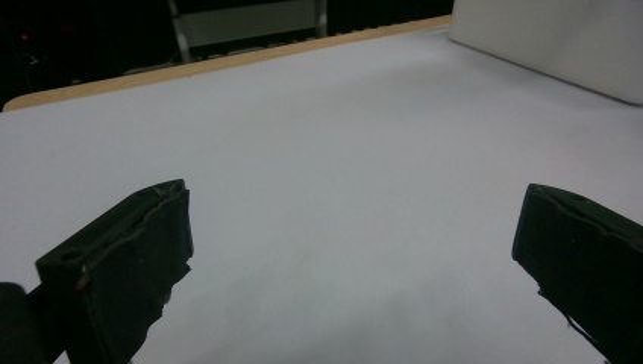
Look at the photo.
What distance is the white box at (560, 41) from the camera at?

36.5 centimeters

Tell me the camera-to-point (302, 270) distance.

18.9 centimeters

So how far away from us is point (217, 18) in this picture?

157.6 centimeters

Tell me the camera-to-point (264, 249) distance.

20.0 centimeters

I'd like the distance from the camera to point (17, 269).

18.8 centimeters

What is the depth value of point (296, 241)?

20.5 centimeters

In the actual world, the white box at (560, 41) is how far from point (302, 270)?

38.9 centimeters

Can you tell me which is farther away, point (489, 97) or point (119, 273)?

point (489, 97)

